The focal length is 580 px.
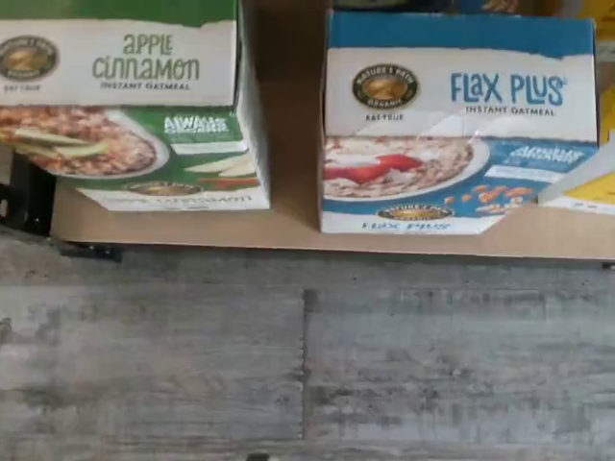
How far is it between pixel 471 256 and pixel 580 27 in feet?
0.945

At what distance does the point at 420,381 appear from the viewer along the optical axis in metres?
0.519

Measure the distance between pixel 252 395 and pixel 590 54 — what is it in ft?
1.261

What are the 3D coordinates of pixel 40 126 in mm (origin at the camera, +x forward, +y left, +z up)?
(274, 129, 54)

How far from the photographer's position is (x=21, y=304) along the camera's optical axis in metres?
0.536

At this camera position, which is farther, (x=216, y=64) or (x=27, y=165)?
(x=27, y=165)

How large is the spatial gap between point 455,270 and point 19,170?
0.367 metres

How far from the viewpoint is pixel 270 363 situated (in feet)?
1.719

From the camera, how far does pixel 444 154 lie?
11.06 inches

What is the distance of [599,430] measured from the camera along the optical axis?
51.2 centimetres

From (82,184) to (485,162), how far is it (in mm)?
247

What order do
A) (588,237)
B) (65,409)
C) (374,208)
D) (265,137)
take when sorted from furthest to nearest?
(65,409), (588,237), (265,137), (374,208)

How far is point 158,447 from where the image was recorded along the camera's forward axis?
1.696 ft

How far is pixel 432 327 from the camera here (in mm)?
526

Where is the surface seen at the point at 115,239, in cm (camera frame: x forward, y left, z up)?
(45.9, 15.8, 0.1)

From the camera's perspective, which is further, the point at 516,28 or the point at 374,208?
the point at 374,208

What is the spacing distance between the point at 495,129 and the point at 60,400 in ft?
1.480

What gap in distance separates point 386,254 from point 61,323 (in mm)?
304

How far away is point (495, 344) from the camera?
523 mm

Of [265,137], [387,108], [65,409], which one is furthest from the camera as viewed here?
[65,409]

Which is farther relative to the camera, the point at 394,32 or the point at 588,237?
the point at 588,237

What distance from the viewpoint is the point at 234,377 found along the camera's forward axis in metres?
0.523

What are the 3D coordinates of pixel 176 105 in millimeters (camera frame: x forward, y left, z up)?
(262, 63, 61)
